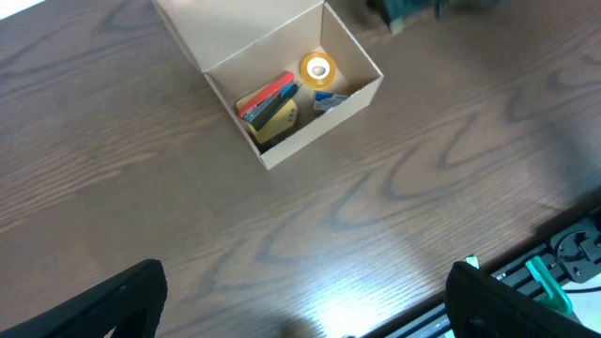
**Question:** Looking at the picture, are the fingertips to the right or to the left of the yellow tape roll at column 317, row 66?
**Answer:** left

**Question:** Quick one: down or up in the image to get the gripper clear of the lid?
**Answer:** down

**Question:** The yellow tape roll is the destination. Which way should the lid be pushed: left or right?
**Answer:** right

